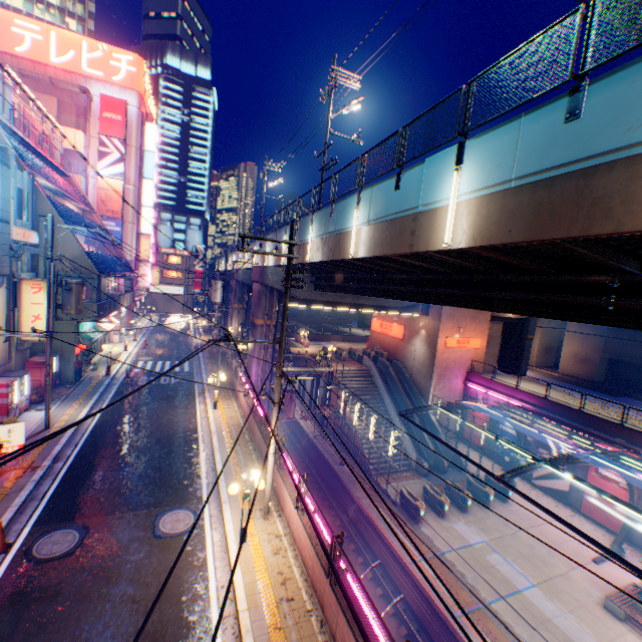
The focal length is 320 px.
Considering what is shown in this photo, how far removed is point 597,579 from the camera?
17391 millimetres

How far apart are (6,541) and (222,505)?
19.4 feet

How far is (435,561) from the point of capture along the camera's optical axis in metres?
17.5

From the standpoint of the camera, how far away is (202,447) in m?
15.5

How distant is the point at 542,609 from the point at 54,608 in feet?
64.9

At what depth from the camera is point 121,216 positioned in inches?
1517

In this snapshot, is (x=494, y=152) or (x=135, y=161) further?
(x=135, y=161)

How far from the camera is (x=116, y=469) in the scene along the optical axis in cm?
1314

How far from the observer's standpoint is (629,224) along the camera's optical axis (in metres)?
4.72

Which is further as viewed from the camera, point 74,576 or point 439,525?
point 439,525

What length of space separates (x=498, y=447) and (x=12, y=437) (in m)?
33.1

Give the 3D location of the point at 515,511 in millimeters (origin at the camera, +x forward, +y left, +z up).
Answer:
(22500, -13605, -13324)

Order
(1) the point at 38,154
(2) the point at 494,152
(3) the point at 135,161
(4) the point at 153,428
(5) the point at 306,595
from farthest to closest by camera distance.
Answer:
1. (3) the point at 135,161
2. (1) the point at 38,154
3. (4) the point at 153,428
4. (5) the point at 306,595
5. (2) the point at 494,152

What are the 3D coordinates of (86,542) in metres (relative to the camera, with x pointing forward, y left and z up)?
(9.59, 7.00, -6.61)

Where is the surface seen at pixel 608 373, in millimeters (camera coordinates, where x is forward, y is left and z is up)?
(40438, -36204, -6634)

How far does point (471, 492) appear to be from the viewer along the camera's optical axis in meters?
23.6

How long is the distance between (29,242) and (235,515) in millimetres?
18114

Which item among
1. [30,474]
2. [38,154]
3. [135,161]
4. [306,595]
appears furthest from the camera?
[135,161]

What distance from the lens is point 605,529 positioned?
21.4 meters

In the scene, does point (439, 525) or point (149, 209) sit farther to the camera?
point (149, 209)

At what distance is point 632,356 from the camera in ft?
122

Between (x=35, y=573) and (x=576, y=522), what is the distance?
96.2 ft

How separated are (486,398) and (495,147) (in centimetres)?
2867
